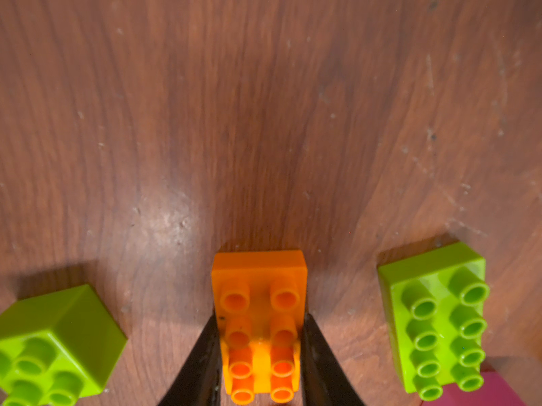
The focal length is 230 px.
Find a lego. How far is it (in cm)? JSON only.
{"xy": [257, 281], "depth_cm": 7.6}
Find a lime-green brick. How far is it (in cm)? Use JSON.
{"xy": [434, 286], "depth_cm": 7.9}
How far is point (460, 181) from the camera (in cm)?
7.5
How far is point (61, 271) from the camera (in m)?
0.083
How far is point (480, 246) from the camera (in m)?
0.085
